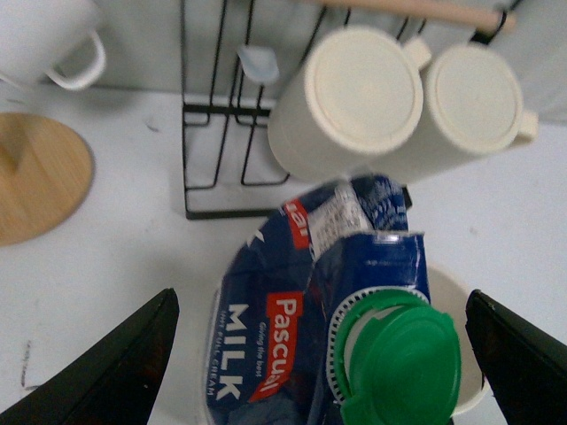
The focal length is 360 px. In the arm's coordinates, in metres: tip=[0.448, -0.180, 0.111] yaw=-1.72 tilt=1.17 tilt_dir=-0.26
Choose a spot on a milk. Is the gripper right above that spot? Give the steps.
Milk: pixel (267, 346)
Spot straight below the gripper: (314, 292)
Gap right in the image: about -0.002 m
Gap up in the image: about -0.001 m
Image right, in the arm's axes = (cos(yaw), sin(yaw)) = (cos(-1.72), sin(-1.72)) = (-0.149, -0.989)
Image up, in the arm's axes = (-sin(yaw), cos(yaw)) = (0.989, -0.149)
Move = gap right * image right + gap up * image up = -0.002 * (-0.149, -0.989) + (-0.001) * (0.989, -0.149) = (-0.001, 0.002) m
Target = tip + move = (0.448, -0.180) + (-0.001, 0.002) = (0.447, -0.178) m
Length of the move = sqrt((-0.001)^2 + 0.002^2) = 0.002 m
Lined up (within 0.02 m)? 0.002 < 0.02, so yes
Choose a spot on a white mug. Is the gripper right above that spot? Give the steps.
White mug: pixel (44, 40)
Spot straight below the gripper: (314, 292)
Gap right in the image: about -0.138 m
Gap up in the image: about 0.153 m
Image right, in the arm's axes = (cos(yaw), sin(yaw)) = (cos(-1.72), sin(-1.72)) = (-0.149, -0.989)
Image up, in the arm's axes = (-sin(yaw), cos(yaw)) = (0.989, -0.149)
Move = gap right * image right + gap up * image up = -0.138 * (-0.149, -0.989) + 0.153 * (0.989, -0.149) = (0.172, 0.114) m
Target = tip + move = (0.448, -0.180) + (0.172, 0.114) = (0.620, -0.066) m
Length of the move = sqrt(0.172^2 + 0.114^2) = 0.206 m
Lined up (within 0.02 m)? 0.206 >= 0.02, so no
